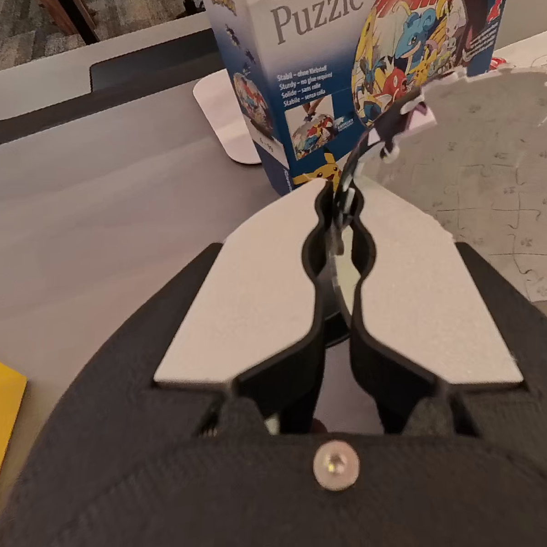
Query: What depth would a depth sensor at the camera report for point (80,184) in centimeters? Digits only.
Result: 33.9
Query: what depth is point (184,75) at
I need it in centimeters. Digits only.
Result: 40.5
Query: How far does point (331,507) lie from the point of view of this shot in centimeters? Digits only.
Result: 5.0
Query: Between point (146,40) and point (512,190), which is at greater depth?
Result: point (146,40)
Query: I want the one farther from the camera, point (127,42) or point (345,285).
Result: point (127,42)
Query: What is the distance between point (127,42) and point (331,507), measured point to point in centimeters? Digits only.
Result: 57.9
